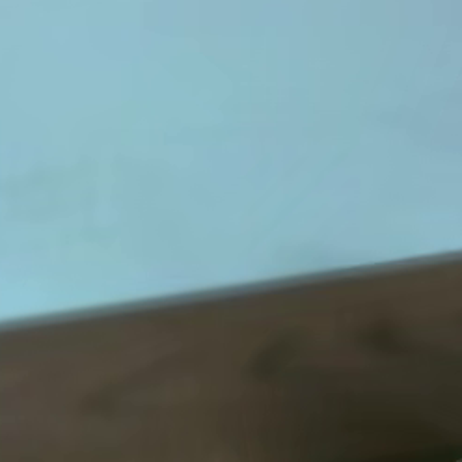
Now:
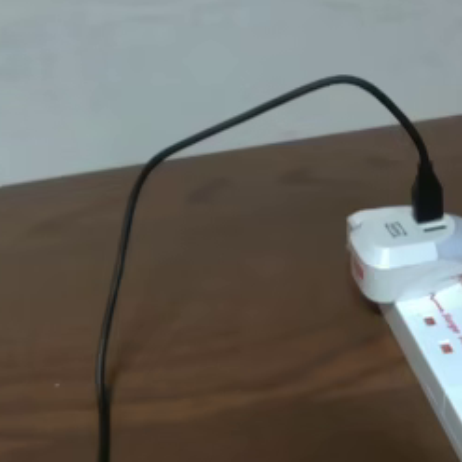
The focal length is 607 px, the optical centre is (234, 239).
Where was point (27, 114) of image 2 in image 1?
[60, 245]
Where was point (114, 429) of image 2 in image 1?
out of view
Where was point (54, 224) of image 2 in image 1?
[99, 396]
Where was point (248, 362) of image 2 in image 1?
out of view
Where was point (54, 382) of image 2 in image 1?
out of view
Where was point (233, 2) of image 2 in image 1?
[305, 128]
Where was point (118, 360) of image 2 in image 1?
out of view
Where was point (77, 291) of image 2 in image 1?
out of view
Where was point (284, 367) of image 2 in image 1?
out of view
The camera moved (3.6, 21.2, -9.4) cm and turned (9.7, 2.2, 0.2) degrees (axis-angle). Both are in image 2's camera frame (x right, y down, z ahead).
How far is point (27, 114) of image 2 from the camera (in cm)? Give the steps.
Match in image 1: (60, 245)
Lens distortion: small
Without the rotation = (60, 245) rotated by (-9.7, -2.2, -0.2) degrees = (32, 350)
Parallax in y = 350 - 114 = 236 px
Pixels from centre = 350 - 239 = 111 px
Depth = (focal length * move down - pixels from centre * move ahead) / parallax = (607 * 21.2 - 111 * (-9.4)) / 236 = (12868.4 - (-1043.4)) / 236 = 13911.8 / 236 = 58.9 cm
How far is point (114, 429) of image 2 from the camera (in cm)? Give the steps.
Match in image 1: out of view, so can't triangulate
Depth by eye: about 32.2 cm
